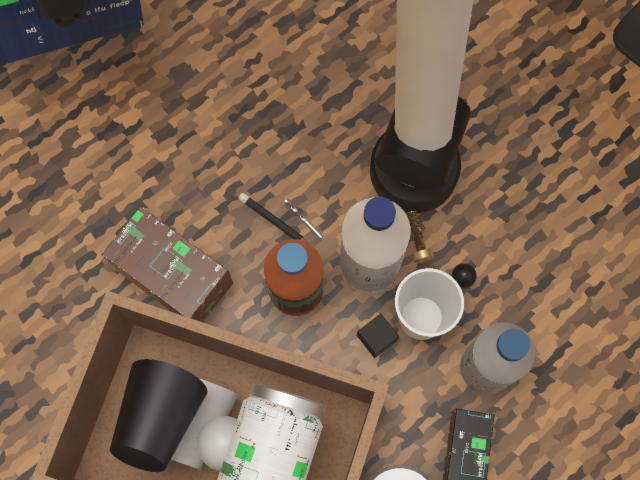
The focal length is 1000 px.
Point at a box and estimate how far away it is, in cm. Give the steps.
Location: (168, 266)
Opposite edges: (120, 231), (216, 303)
Size in pixels = sqrt((216 - 120)**2 + (303 - 231)**2) = 120 px
Actual size ~ 13.1 cm
Depth = focal length * actual size / size in pixels = 1000 * 13.1 / 120 = 109.2 cm
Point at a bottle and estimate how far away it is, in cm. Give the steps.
Location: (373, 244)
Opposite edges: (341, 242), (406, 248)
Size in pixels = sqrt((406 - 341)**2 + (248 - 242)**2) = 65 px
Actual size ~ 6.6 cm
Depth = focal length * actual size / size in pixels = 1000 * 6.6 / 65 = 101.5 cm
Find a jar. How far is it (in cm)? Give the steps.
Location: (273, 436)
Opposite edges: (234, 429), (312, 455)
Size in pixels = sqrt((312 - 234)**2 + (455 - 429)**2) = 82 px
Actual size ~ 7.8 cm
Depth = focal length * actual size / size in pixels = 1000 * 7.8 / 82 = 95.1 cm
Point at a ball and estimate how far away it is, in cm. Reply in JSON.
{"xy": [464, 275], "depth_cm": 110.7}
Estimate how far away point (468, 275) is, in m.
1.107
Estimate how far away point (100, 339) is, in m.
1.002
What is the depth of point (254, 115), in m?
1.187
